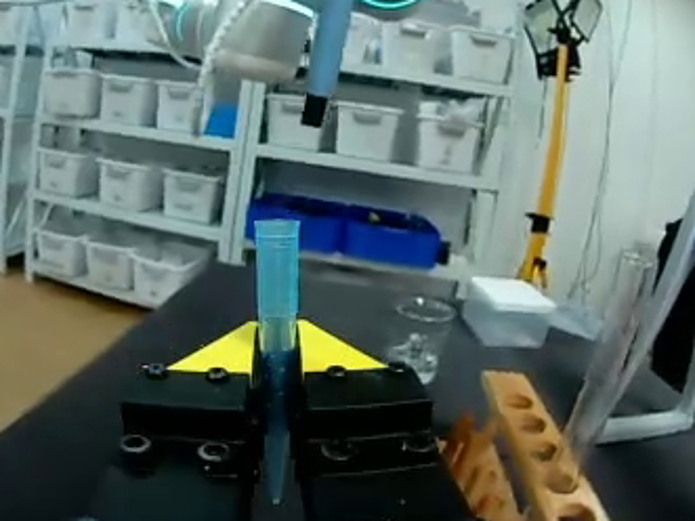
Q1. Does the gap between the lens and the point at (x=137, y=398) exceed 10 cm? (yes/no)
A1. no

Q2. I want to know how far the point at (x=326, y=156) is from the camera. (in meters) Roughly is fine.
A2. roughly 1.88 m

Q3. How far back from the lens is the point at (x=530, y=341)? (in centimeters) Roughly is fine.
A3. roughly 60 cm

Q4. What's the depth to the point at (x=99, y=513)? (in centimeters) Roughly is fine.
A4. roughly 5 cm

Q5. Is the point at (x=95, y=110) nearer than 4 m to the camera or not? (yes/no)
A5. yes

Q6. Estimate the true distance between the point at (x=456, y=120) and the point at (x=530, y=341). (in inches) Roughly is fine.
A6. roughly 54 in

